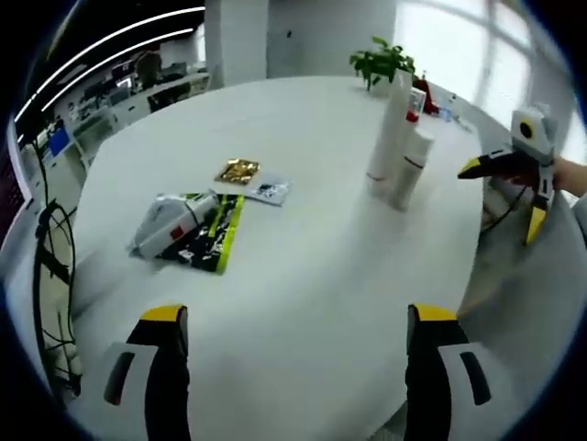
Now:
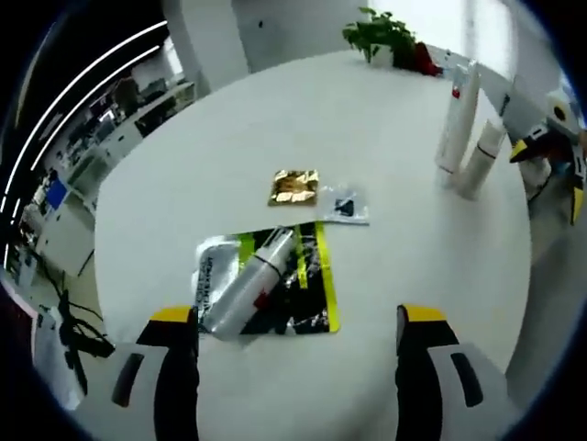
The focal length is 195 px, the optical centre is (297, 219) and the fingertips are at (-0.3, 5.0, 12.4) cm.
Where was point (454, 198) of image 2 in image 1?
[380, 206]
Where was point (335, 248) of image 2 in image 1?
[246, 216]
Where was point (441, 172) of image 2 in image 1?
[367, 179]
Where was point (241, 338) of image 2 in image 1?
[156, 260]
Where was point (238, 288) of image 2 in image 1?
[165, 222]
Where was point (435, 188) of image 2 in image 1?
[361, 195]
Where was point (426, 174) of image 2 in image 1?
[358, 182]
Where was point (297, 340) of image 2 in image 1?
[193, 272]
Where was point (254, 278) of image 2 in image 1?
[178, 218]
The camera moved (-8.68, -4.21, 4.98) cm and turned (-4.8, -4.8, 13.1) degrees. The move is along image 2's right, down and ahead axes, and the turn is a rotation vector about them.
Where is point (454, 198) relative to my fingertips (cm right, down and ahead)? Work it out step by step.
Match in image 1: (380, 206)
Lens distortion: too large to triangulate
Estimated depth ≈ 20.7 cm
Right of the camera ≈ 22.0 cm
Down from the camera ≈ -2.9 cm
From the fingertips = (right, down, depth) − fingertips = (22.0, -2.9, 20.7) − (-0.3, 5.0, 12.4) = (22.3, -7.9, 8.3) cm
Would the fingertips close on that exact spot? no
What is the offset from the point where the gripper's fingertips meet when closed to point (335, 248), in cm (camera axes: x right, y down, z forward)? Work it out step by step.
Match in image 1: (246, 216)
Lens distortion: small
With the camera's turn undone = (246, 216) rotated by (4.8, 4.8, -13.1) degrees = (262, 210)
Disparity in x = 262 − 335 = -73 px
Pixels from centre = 262 − 297 = -35 px
Depth = (focal length × move right − pixels from centre × move ahead) ÷ disparity = (195 × (-8.68) − (-35) × 4.98) ÷ (-73) = (-1692.6 − (-174.3)) ÷ (-73) = -1518.3 ÷ (-73) = 20.8 cm
Right of the camera = (x − centre x) × depth ÷ focal length = (335 − 297) × 20.8 ÷ 195 = 4.1 cm
Down from the camera = (y − centre y) × depth ÷ focal length = (248 − 219) × 20.8 ÷ 195 = 3.1 cm
From the fingertips = (right, down, depth) − fingertips = (4.1, 3.1, 20.8) − (-0.3, 5.0, 12.4) = (4.4, -1.9, 8.4) cm
Would the fingertips close on that exact spot? no
